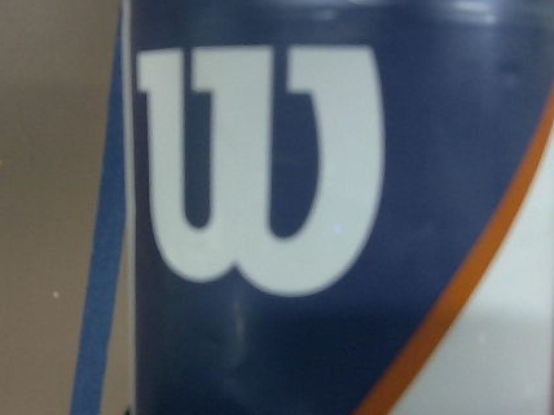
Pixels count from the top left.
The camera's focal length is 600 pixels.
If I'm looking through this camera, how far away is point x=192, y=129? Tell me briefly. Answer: Point x=192, y=129 has a depth from the camera of 0.078 metres.
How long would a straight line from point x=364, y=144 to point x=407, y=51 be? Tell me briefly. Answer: The segment joining point x=364, y=144 and point x=407, y=51 has a length of 0.012 metres.
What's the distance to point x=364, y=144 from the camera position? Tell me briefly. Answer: Relative to the camera, point x=364, y=144 sits at a depth of 0.073 metres.
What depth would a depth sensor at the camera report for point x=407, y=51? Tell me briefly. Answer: Looking through the camera, point x=407, y=51 is about 0.071 metres away.
